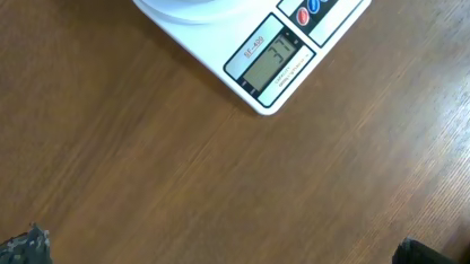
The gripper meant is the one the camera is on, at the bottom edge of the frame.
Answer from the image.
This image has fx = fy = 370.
| sideways and up-down fingertip shift to the scale located at (262, 34) | 0.032 m right / 0.002 m up |
| the display located at (277, 53) left or right of hand | right |
| forward TCP travel left to the scale located at (262, 34) | 0.259 m |
